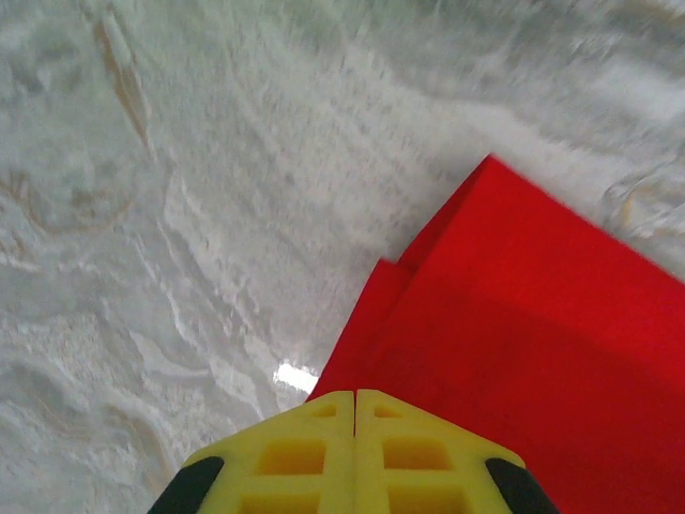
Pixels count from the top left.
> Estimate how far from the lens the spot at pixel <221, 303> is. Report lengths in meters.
Depth: 0.167 m.
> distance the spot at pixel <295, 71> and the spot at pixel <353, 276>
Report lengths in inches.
Around 3.0 in, point to point.
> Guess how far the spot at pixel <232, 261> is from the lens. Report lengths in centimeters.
The camera is 16.4 cm from the spot at pixel <232, 261>.
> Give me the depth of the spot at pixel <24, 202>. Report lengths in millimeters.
Somewhere near 175 mm.
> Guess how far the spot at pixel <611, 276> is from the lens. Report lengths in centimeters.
The spot at pixel <611, 276> sits about 13.9 cm away.
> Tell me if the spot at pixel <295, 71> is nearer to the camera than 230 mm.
yes
